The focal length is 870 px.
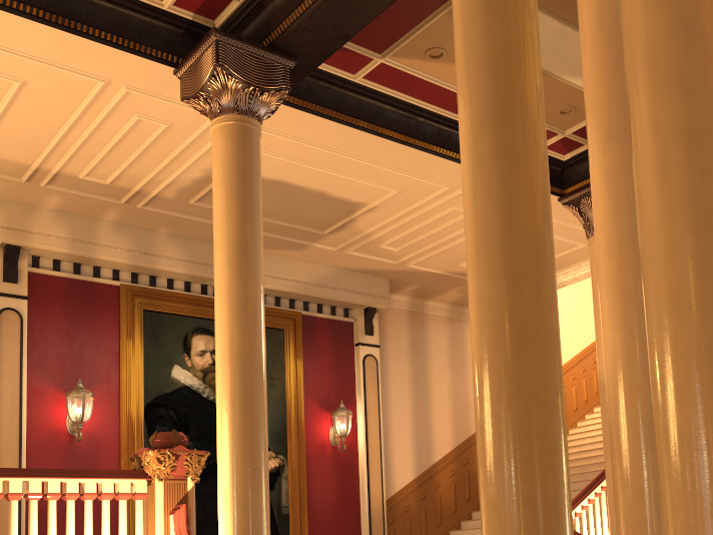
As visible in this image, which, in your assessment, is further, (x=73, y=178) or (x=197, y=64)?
(x=73, y=178)

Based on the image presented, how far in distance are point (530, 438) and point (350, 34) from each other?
4.33m

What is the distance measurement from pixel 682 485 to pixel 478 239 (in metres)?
1.32

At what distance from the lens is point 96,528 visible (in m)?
10.0

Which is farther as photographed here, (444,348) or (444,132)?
(444,348)

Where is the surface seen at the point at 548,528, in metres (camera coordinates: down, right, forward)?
(0.92, 0.69, 2.98)

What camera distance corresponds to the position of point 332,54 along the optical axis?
22.8 ft

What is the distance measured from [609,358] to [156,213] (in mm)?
7797

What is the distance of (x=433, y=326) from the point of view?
46.9ft

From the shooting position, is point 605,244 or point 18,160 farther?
point 18,160

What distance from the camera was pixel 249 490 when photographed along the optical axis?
5.85 m

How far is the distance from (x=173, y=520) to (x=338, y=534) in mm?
5506

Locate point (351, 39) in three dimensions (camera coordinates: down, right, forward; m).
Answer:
(-1.73, -0.04, 7.34)

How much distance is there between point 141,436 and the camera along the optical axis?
1065 centimetres

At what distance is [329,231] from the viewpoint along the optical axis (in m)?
11.3

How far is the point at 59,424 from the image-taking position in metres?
10.2

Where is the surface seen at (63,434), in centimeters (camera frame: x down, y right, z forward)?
(191, -332, 1019)

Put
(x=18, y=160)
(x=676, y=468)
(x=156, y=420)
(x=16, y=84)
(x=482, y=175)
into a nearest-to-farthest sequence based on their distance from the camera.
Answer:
(x=676, y=468) < (x=482, y=175) < (x=16, y=84) < (x=18, y=160) < (x=156, y=420)

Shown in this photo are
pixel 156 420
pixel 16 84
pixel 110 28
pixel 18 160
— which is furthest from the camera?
pixel 156 420

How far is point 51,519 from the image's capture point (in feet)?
21.0

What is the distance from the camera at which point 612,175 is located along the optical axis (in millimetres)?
3995

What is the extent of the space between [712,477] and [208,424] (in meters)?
9.39

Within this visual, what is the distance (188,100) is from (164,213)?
3.96 m
